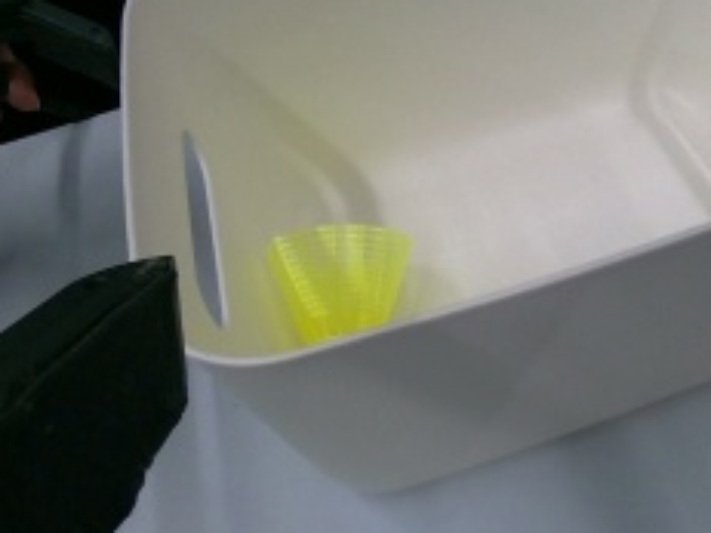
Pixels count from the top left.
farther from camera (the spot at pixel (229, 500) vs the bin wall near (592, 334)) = spot at pixel (229, 500)
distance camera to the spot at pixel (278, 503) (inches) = 11.2
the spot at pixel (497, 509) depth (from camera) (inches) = 10.3
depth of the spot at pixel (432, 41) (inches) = 12.1
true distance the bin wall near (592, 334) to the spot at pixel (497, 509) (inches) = 4.6
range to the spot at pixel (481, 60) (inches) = 12.7
